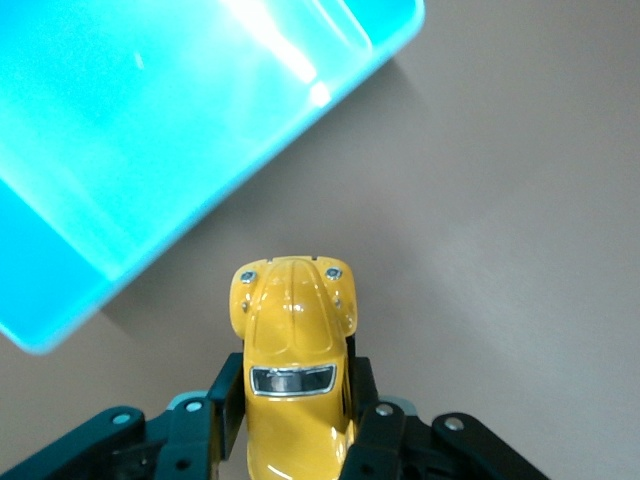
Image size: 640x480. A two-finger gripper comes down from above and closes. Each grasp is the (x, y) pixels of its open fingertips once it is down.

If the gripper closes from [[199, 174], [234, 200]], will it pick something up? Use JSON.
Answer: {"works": false, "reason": "misses"}

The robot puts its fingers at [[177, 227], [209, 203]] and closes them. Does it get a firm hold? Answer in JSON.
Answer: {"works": false, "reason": "finger_hits_object"}

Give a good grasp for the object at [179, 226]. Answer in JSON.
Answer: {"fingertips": [[176, 208], [199, 232]]}

